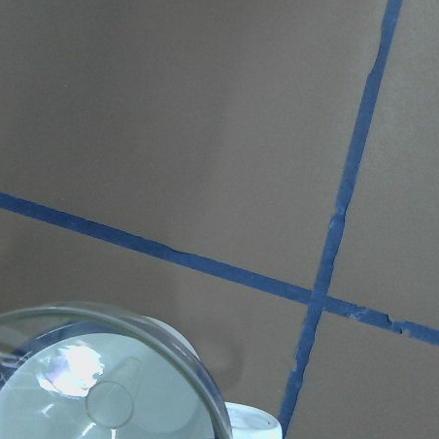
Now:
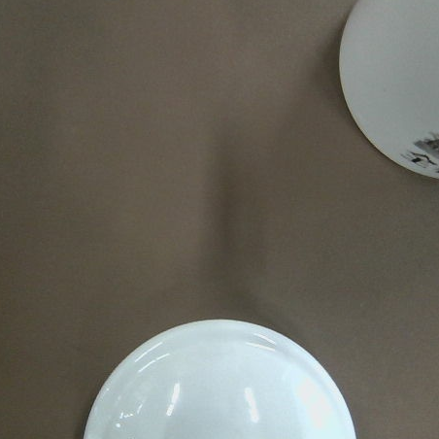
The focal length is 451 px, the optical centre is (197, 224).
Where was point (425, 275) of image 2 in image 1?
out of view
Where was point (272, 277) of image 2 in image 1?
out of view
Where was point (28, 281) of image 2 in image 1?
out of view
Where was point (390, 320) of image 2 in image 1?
out of view
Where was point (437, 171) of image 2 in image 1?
out of view
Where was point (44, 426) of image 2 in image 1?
out of view
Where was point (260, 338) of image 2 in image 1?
out of view
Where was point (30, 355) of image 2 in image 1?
out of view
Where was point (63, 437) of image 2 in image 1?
out of view
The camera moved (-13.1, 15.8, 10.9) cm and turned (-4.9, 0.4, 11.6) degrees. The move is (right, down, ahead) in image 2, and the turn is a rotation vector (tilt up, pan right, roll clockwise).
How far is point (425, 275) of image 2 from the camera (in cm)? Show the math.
Match in image 1: out of view, so can't triangulate
Depth ≈ 19.2 cm
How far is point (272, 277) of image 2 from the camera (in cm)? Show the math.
Match in image 1: out of view, so can't triangulate
Depth ≈ 19.2 cm
